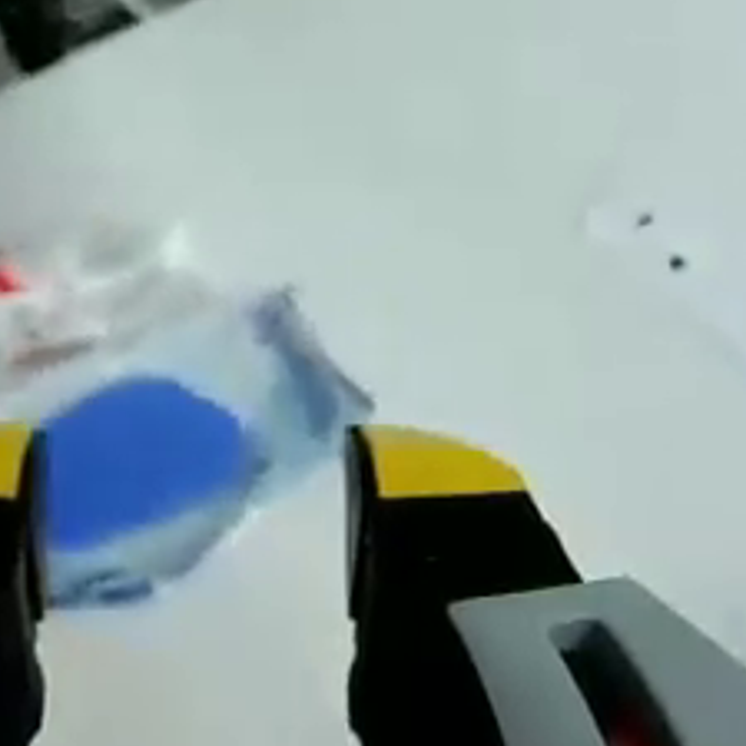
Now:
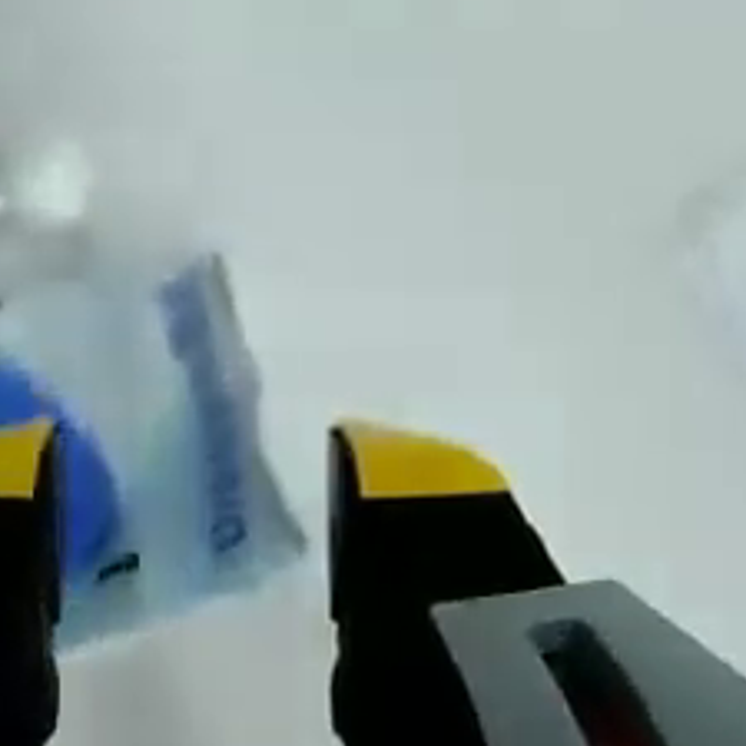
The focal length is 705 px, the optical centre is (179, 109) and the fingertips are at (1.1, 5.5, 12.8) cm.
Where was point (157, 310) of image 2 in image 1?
[250, 323]
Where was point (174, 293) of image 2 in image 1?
[260, 311]
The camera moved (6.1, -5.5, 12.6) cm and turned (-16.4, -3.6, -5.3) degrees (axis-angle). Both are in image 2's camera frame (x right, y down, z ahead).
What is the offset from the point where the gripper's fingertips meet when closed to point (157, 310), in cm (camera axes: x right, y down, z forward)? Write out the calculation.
Same point in image 1: (250, 323)
Lens distortion: small
With the camera's turn undone = (250, 323) rotated by (16.4, 3.6, 5.3) degrees = (281, 123)
Shift in y = 123 − 310 = -187 px
Pixels from centre = 123 − 109 = 14 px
Depth = (focal length × move down − pixels from centre × move ahead) / shift = (705 × (-5.5) − 14 × 12.6) / (-187) = (-3877.5 − 176.4) / (-187) = -4053.9 / (-187) = 21.7 cm
Right of the camera ≈ -0.7 cm
Down from the camera ≈ 6.4 cm
Offset = (right, down, depth) − fingertips = (-0.7, 6.4, 21.7) − (1.1, 5.5, 12.8) = (-1.8, 0.9, 8.9) cm
Between the fingers? no
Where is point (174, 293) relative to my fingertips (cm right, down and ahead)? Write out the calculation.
Same point in image 1: (260, 311)
Lens distortion: small
With the camera's turn undone = (260, 311) rotated by (16.4, 3.6, 5.3) degrees = (292, 113)
Shift in y = 113 − 293 = -180 px
Pixels from centre = 113 − 109 = 4 px
Depth = (focal length × move down − pixels from centre × move ahead) / shift = (705 × (-5.5) − 4 × 12.6) / (-180) = (-3877.5 − 50.4) / (-180) = -3927.9 / (-180) = 21.8 cm
Right of the camera = (x − centre x) × depth / focal length = (174 − 179) × 21.8 / 705 = -0.2 cm
Down from the camera = (y − centre y) × depth / focal length = (293 − 109) × 21.8 / 705 = 5.7 cm
Offset = (right, down, depth) − fingertips = (-0.2, 5.7, 21.8) − (1.1, 5.5, 12.8) = (-1.3, 0.2, 9.0) cm
Between the fingers? no
